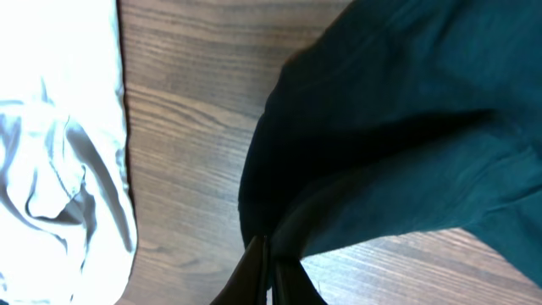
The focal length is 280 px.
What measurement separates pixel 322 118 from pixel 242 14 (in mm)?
80

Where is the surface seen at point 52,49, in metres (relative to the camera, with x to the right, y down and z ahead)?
(-0.139, -0.066, 0.172)

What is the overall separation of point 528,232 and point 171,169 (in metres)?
0.261

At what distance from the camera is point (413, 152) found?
17.8cm

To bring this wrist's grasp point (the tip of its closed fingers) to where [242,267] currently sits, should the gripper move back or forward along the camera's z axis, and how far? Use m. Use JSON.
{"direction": "back", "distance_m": 0.025}

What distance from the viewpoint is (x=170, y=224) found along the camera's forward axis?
0.839ft

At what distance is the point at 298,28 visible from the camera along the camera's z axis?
157mm

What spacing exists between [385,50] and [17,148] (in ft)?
0.837

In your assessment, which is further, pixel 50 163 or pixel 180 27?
pixel 50 163

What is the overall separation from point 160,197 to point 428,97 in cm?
22.0

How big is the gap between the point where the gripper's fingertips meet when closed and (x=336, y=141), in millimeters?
113

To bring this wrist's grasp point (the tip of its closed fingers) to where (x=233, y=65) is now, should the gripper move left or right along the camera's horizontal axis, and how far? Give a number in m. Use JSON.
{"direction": "left", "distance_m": 0.024}

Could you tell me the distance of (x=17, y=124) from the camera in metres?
0.191

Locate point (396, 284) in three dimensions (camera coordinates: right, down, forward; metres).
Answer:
(0.104, 0.110, 0.229)

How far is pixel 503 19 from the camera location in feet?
0.446

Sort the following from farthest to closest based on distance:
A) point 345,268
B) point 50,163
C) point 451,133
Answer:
point 345,268 → point 50,163 → point 451,133

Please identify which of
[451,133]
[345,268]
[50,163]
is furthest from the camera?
[345,268]

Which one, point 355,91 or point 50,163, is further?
point 50,163

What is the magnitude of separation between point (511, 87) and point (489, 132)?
0.027 meters

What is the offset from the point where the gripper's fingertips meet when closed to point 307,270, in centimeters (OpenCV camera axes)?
(3.3, 7.1, 14.8)

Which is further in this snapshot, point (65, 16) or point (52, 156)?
point (52, 156)

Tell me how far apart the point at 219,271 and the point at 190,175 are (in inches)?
4.35

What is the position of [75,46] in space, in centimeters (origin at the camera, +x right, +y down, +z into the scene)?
(-12.4, -6.7, 17.2)

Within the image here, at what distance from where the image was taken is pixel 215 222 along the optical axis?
24.2 cm

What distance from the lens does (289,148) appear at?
7.81 inches

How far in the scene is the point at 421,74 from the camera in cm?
15.8

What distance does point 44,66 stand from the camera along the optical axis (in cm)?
17.9
